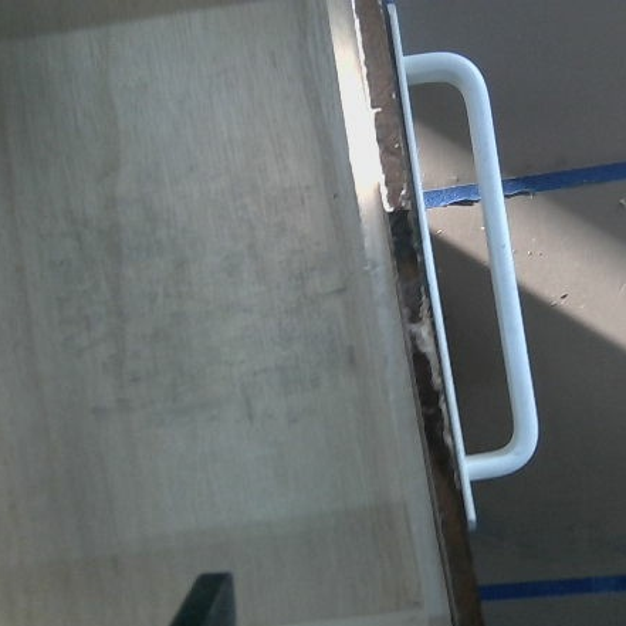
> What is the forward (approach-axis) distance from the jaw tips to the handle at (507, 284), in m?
0.111 m
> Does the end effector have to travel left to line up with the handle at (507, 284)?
no
